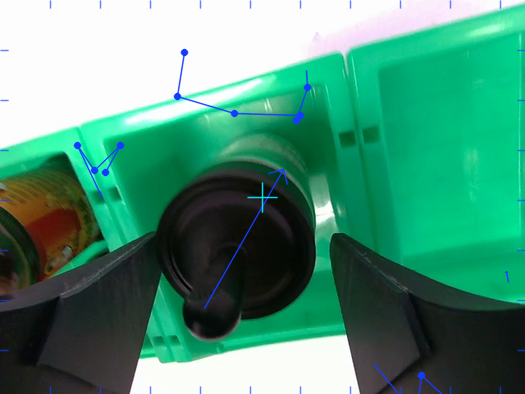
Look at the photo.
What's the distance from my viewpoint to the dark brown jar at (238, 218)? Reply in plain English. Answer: Close to 11.2 centimetres.
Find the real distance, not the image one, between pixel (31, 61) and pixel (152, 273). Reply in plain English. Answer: They're about 18.4 centimetres apart.
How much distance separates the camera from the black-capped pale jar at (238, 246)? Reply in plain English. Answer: Roughly 11.5 centimetres from the viewpoint.
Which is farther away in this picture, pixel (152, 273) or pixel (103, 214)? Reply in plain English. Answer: The farther one is pixel (103, 214).
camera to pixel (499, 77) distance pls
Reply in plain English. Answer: The depth is 18.6 centimetres.
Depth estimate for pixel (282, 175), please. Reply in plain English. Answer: It's about 13.0 centimetres away.
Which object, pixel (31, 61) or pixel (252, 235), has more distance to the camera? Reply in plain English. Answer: I think pixel (31, 61).
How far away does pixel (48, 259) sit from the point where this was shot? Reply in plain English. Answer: Roughly 15.5 centimetres from the viewpoint.
